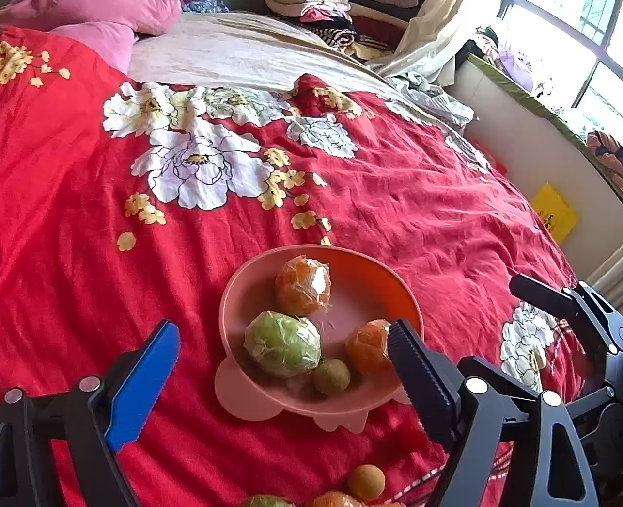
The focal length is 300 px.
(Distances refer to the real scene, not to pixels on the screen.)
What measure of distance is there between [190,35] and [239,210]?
2.881ft

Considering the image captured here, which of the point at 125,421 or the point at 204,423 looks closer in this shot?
the point at 125,421

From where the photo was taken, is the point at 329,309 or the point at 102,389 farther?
the point at 329,309

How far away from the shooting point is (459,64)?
149.5cm

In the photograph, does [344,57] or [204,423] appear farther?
[344,57]

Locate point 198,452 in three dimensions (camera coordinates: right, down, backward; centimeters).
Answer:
(-6.5, 12.2, -14.2)

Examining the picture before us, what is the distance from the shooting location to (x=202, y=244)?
22.8 cm

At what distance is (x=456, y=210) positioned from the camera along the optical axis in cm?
36.9

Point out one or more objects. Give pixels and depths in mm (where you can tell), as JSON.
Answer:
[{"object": "small brown-green fruit", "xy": [332, 376], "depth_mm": 188}, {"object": "window", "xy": [583, 24]}, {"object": "small tan fruit", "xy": [366, 482], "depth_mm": 151}, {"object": "wrapped green fruit", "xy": [282, 343], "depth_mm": 177}, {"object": "pink quilt", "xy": [88, 10]}, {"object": "pink bowl", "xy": [394, 277], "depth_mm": 249}]

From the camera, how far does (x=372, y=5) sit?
1.30 metres

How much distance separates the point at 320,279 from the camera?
21.9cm

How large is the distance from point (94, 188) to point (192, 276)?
14.4 cm

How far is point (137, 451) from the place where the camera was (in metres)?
0.13

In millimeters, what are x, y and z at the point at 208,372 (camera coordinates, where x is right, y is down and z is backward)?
(-64, 77, -171)

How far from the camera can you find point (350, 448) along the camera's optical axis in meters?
0.17

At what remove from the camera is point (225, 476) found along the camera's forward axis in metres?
0.14

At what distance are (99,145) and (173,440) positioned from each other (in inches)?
12.69

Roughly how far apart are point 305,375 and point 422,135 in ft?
1.66
